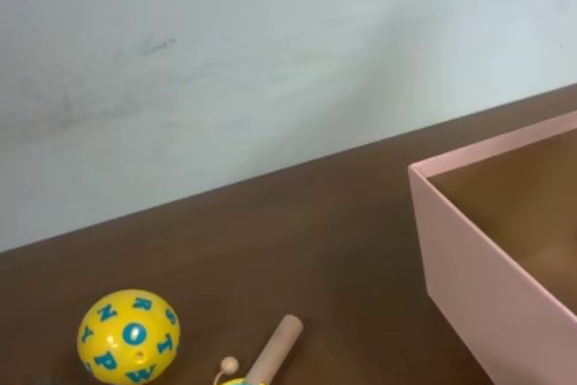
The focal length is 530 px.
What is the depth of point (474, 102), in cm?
64.1
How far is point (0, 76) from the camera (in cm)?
52.5
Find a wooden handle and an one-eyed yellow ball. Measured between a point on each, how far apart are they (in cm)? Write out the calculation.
Wooden handle: pixel (277, 349), depth ≈ 34.6 cm
One-eyed yellow ball: pixel (131, 325), depth ≈ 33.1 cm
Offset in the image plane ≈ 9.1 cm
Depth offset = 34.6 - 33.1 = 1.5 cm
Distance = √(offset in the image plane² + depth offset²) = √(9.1² + 1.5²) = 9.2 cm
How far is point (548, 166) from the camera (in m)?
0.35
